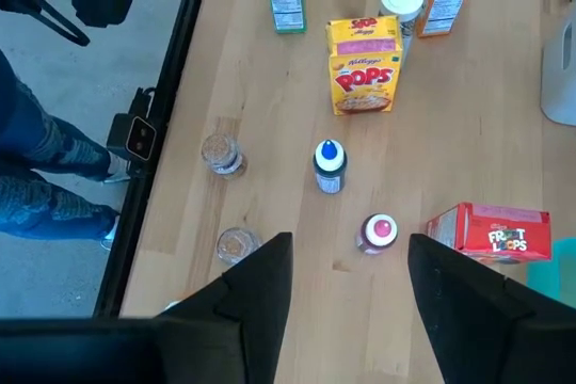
Suppose the image were accidentally flipped left-to-right. On which side of centre would the red cereal box located at (x=497, y=234) then be, left or right? Format: JSON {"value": "left"}
Does the right half of the photo contain more or less of the red cereal box located at (x=497, y=234) than the left half? Format: JSON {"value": "more"}
